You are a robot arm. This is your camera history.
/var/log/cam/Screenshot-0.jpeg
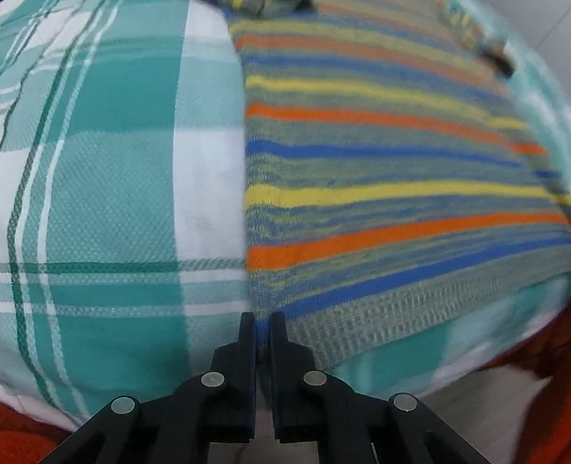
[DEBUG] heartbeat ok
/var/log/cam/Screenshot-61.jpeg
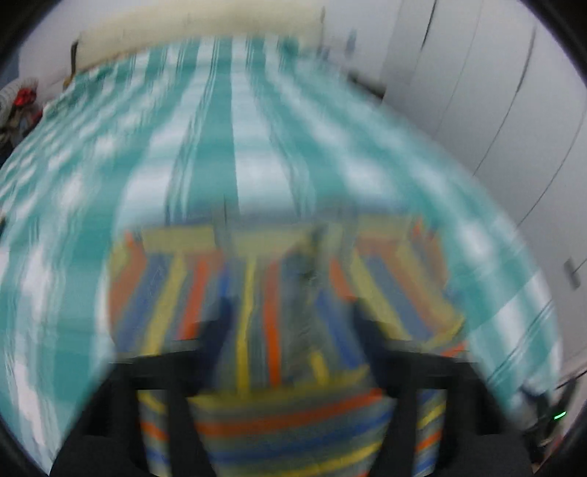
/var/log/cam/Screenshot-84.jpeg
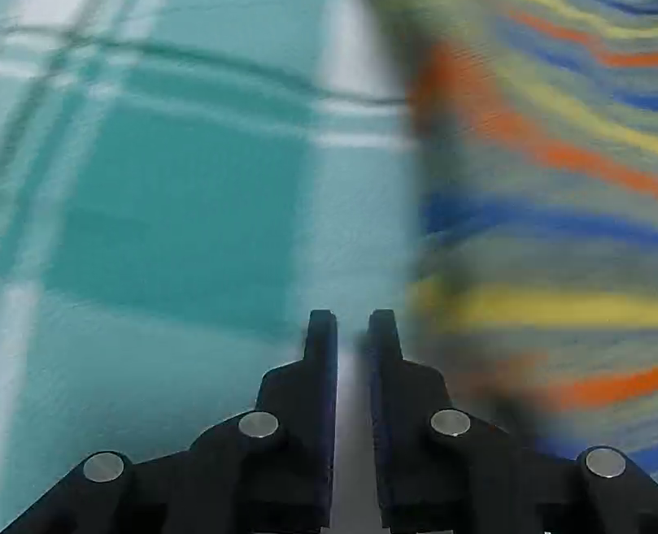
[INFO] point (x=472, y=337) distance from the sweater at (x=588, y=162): 7.6 cm
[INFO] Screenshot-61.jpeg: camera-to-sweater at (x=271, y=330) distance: 18.4 cm
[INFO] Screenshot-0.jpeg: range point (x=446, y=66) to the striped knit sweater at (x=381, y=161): 17.6 cm
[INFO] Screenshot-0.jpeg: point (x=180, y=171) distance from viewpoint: 13.3 cm
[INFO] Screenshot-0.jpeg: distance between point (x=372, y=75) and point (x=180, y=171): 15.2 cm
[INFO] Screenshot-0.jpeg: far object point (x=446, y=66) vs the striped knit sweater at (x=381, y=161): Point (x=446, y=66)
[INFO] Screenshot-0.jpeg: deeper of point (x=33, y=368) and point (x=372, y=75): Point (x=372, y=75)
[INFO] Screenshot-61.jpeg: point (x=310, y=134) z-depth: 42.4 cm
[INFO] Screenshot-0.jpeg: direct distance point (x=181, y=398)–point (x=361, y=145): 14.9 cm
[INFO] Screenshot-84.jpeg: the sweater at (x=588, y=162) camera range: 14.9 cm
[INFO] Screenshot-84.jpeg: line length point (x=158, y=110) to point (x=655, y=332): 17.3 cm
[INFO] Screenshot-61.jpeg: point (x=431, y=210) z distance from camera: 32.2 cm
